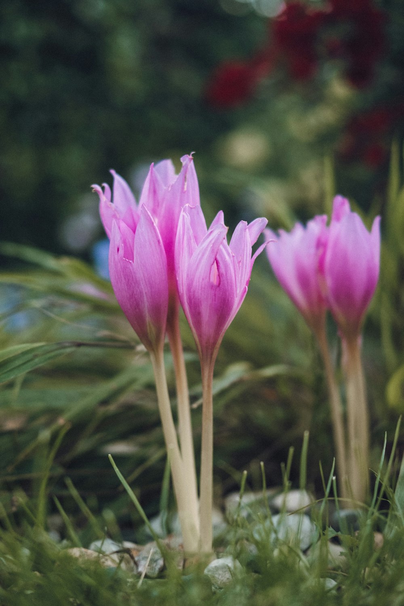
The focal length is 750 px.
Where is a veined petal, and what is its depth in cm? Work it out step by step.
Location: (142, 281)
Edge pixels: (142, 212), (151, 350)
Apparent size = sqrt((151 - 142)^2 + (350 - 212)^2) = 138 px
Physical size ≈ 5.4 cm
Depth = focal length * physical size / apparent size = 750 * 5.4 / 138 = 29.3 cm
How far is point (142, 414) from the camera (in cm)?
45.7
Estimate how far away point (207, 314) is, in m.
0.290
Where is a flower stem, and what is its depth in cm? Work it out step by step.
Location: (184, 414)
Edge pixels: (174, 314), (198, 529)
Apparent size = sqrt((198 - 174)^2 + (529 - 314)^2) = 216 px
Physical size ≈ 8.9 cm
Depth = focal length * physical size / apparent size = 750 * 8.9 / 216 = 30.9 cm
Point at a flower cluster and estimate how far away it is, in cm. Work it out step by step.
Location: (157, 292)
Edge pixels: (163, 162), (202, 550)
Apparent size = sqrt((202 - 163)^2 + (550 - 162)^2) = 390 px
Physical size ≈ 15.4 cm
Depth = focal length * physical size / apparent size = 750 * 15.4 / 390 = 29.6 cm
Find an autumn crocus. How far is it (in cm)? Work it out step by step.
Location: (157, 301)
Edge pixels: (151, 168), (190, 550)
Apparent size = sqrt((190 - 151)^2 + (550 - 168)^2) = 384 px
Physical size ≈ 15.5 cm
Depth = focal length * physical size / apparent size = 750 * 15.5 / 384 = 30.3 cm
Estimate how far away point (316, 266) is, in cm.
34.6
